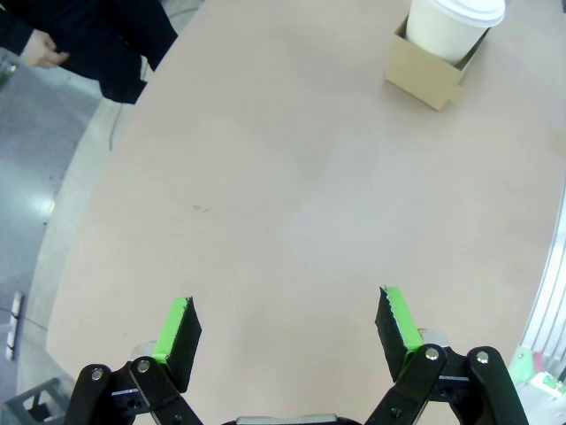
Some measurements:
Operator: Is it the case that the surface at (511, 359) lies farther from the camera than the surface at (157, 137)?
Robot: nope
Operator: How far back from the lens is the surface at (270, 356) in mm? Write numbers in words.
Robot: three hundred forty-two millimetres
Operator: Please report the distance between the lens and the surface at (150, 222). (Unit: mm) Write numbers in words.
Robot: three hundred ninety-four millimetres
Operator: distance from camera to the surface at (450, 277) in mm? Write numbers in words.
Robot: three hundred twenty-three millimetres
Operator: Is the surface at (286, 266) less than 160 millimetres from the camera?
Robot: nope
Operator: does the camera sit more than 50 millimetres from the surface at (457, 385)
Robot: yep
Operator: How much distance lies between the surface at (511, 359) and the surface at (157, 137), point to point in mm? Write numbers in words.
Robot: five hundred forty-seven millimetres
